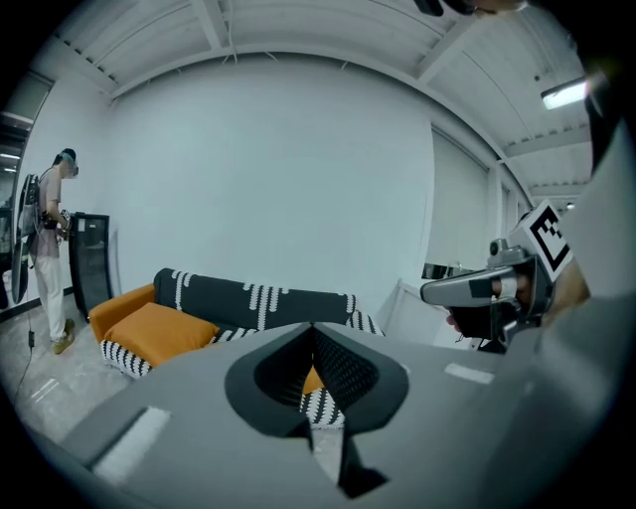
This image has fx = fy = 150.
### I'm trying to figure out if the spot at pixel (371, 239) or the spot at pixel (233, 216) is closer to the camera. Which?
spot at pixel (233, 216)

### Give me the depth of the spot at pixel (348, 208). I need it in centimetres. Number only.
105.2

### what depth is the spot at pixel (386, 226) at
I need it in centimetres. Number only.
111.2

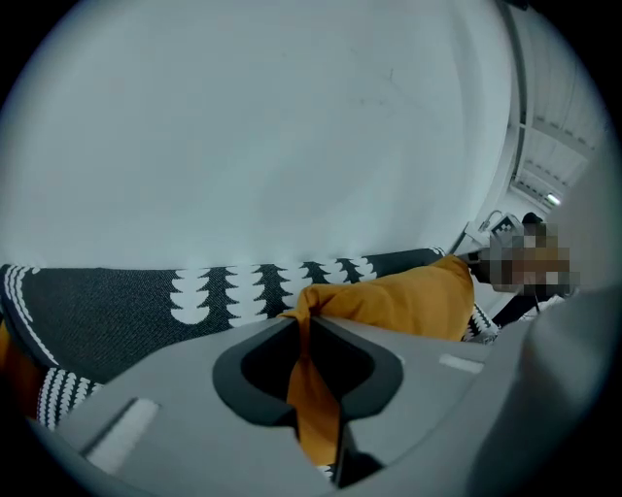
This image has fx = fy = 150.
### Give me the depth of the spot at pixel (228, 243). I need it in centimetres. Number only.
17.4

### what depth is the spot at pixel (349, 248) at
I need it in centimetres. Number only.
27.1

